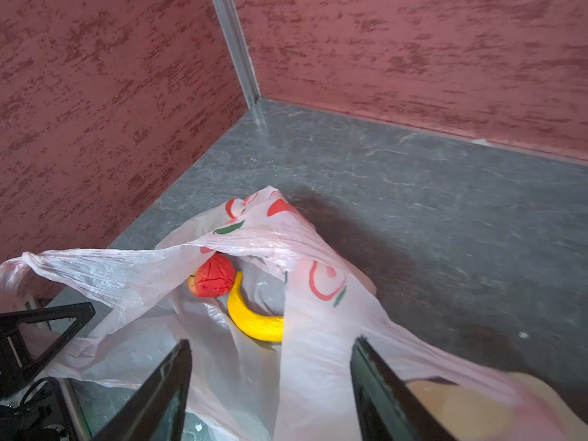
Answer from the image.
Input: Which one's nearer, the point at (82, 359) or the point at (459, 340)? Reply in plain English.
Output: Pretty sure it's the point at (82, 359).
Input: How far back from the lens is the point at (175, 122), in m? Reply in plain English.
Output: The depth is 0.596 m.
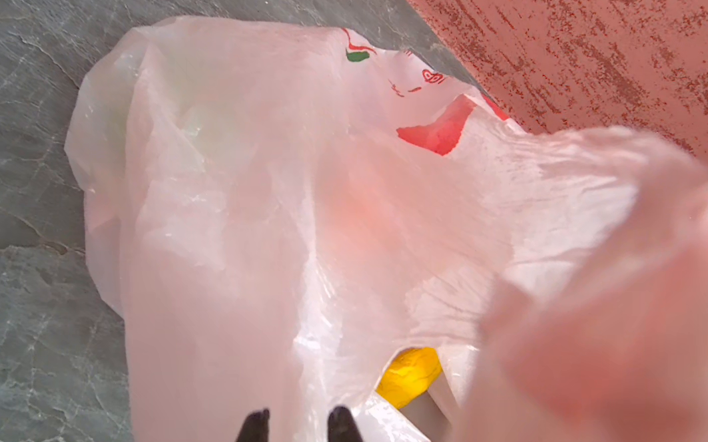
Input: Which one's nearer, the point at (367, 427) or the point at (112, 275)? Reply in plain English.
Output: Pretty sure it's the point at (367, 427).
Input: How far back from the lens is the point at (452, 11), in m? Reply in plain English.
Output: The depth is 0.596 m.
